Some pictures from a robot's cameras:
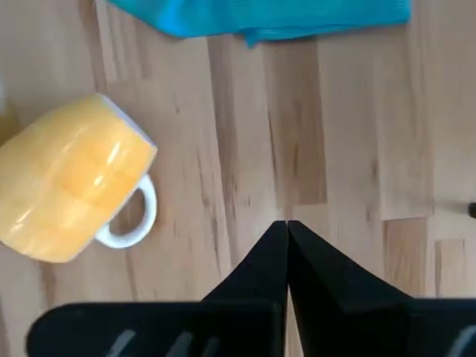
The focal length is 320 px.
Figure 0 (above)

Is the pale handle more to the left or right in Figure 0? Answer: Left
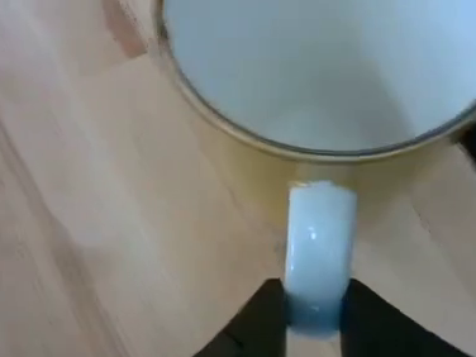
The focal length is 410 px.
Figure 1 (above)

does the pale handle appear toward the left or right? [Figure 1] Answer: Right
